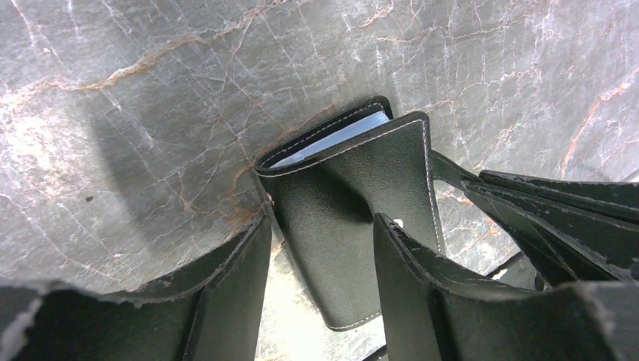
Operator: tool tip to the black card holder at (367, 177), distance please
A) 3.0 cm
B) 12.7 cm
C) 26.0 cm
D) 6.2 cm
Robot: A
